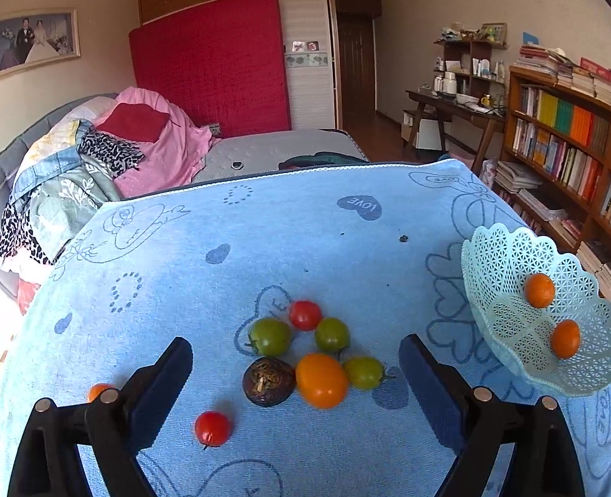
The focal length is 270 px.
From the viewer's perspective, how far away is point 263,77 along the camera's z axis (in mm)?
2469

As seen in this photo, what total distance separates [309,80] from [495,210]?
10.226ft

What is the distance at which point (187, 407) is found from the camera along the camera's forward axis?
6.94 inches

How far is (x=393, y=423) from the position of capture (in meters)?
0.163

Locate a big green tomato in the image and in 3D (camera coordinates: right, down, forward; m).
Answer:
(269,336), at (-0.028, 0.069, 0.204)

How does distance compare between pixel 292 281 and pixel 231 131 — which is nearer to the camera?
pixel 292 281

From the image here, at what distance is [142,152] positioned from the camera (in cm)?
112.5

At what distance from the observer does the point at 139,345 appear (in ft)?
0.719

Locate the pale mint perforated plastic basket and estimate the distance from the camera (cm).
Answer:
(500, 254), 25.2 cm

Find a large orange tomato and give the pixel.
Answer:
(322, 380)

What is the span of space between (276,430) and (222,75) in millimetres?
3133

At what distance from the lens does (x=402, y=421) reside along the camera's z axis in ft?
0.537

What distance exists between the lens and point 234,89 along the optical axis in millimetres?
2508

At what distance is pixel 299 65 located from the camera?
2.695 m

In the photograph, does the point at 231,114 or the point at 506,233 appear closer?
the point at 506,233

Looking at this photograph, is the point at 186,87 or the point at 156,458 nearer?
the point at 156,458

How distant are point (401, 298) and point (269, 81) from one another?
2.947 m

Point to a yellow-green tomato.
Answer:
(364, 371)

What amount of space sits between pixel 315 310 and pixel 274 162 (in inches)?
55.45

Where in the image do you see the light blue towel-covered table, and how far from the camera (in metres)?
(307, 245), 0.329 metres

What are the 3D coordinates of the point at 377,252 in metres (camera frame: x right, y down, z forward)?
(0.084, 0.005, 0.312)

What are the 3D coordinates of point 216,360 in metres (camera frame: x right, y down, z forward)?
(-0.078, 0.098, 0.213)

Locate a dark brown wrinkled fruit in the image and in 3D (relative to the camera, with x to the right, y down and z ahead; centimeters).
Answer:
(268, 381), at (-2.6, 9.6, 17.7)
